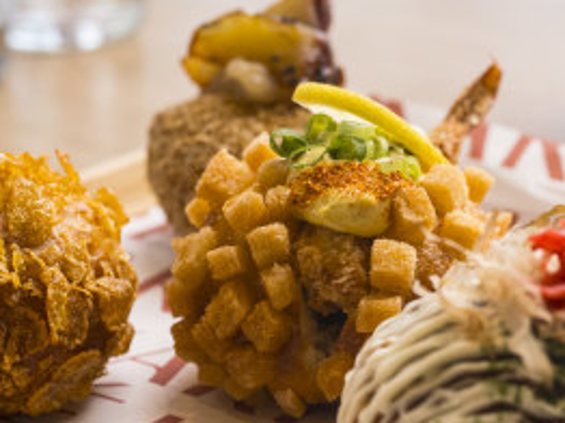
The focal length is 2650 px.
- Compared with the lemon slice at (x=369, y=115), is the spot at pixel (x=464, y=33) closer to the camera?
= no
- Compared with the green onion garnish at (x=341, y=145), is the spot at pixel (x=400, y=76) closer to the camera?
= no
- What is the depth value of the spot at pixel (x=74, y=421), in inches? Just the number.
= 27.6
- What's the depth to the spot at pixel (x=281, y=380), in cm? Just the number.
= 70.0
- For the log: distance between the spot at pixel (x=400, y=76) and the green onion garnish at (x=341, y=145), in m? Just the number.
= 0.346
